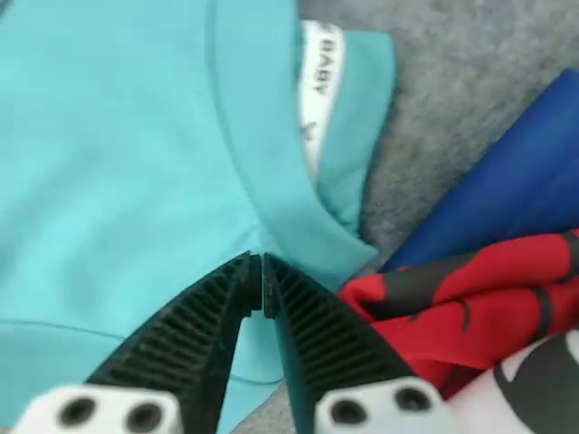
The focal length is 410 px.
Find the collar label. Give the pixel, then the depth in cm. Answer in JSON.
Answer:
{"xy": [317, 81], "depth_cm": 11.4}

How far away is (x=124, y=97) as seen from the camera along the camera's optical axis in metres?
0.119

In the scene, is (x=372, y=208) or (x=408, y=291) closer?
(x=408, y=291)

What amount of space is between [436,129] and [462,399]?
7.8 centimetres

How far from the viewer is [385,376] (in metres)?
0.084

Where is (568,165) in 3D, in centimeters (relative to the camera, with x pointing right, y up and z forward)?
(7.4, 1.2, 10.7)

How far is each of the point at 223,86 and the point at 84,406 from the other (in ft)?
0.276

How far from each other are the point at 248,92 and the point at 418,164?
57mm

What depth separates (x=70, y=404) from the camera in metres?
0.074

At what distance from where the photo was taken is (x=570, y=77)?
10.6 cm

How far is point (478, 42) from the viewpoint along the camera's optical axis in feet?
0.374

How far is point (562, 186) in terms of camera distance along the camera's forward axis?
109 mm

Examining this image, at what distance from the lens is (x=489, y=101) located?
0.396 ft

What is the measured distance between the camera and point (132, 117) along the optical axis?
0.121 metres

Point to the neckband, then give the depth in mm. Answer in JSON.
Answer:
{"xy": [267, 136], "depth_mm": 119}

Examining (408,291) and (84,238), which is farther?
(84,238)

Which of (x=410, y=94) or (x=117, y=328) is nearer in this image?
(x=410, y=94)

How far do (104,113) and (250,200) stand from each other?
4.9 centimetres

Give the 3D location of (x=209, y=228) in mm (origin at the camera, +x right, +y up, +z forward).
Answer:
(-24, -5, 133)
